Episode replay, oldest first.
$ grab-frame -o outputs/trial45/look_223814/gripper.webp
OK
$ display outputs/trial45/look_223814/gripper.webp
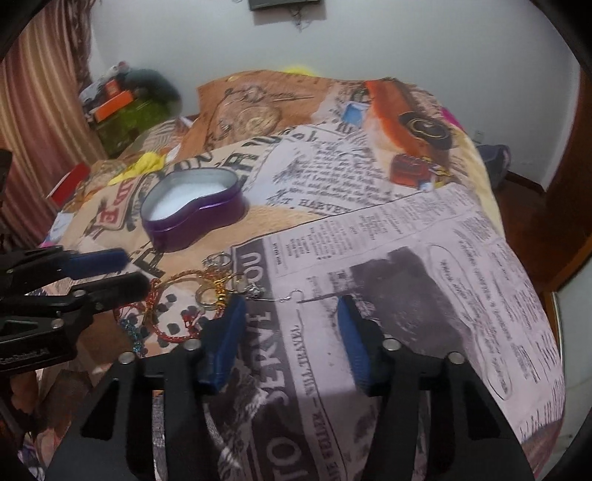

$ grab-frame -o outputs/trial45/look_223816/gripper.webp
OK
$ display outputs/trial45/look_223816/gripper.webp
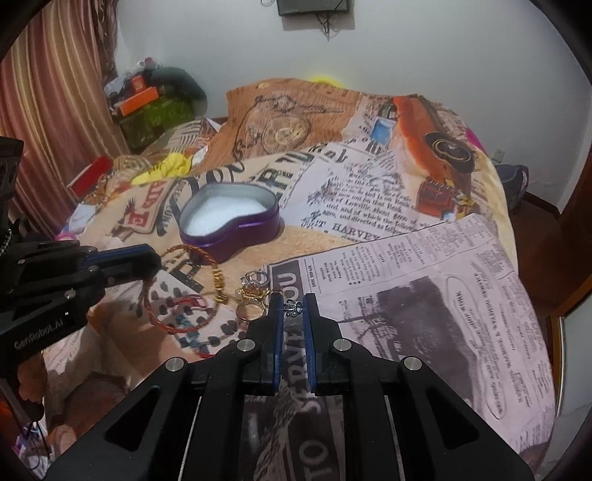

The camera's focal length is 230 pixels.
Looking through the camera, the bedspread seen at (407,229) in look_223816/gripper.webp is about 22 centimeters away.
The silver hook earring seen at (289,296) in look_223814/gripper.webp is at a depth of 15 centimeters.
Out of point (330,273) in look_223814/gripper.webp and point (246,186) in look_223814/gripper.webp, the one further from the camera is point (246,186) in look_223814/gripper.webp.
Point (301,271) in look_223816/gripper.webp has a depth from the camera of 20 centimeters.
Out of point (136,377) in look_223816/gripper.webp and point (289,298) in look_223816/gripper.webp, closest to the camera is point (136,377) in look_223816/gripper.webp.
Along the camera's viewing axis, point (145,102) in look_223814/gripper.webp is 114 centimeters out.
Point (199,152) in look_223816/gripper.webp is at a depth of 69 centimeters.
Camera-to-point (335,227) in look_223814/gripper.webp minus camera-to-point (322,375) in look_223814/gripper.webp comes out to 9 centimeters.
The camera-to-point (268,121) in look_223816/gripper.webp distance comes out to 53 centimeters.
